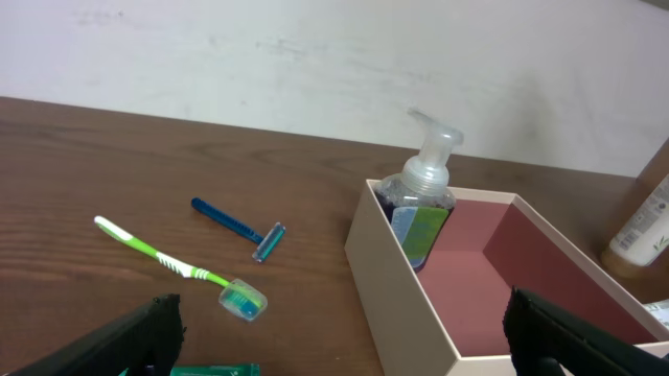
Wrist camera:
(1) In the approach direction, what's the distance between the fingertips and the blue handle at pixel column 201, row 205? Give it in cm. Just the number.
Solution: 26.2
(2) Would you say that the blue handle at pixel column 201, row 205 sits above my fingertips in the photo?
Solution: yes
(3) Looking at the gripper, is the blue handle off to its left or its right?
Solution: left
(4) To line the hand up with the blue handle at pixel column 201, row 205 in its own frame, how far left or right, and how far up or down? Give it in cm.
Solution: left by 15.3, then down by 11.1
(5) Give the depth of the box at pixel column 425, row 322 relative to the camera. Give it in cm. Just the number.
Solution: 22.7
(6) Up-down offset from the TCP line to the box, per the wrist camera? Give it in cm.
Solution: down by 10.8
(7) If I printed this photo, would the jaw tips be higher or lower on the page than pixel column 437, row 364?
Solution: higher
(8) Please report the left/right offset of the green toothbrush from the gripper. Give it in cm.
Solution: left by 8.0
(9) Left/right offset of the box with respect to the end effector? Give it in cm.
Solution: right by 6.0
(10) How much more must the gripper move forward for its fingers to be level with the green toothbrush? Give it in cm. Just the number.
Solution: 14.6
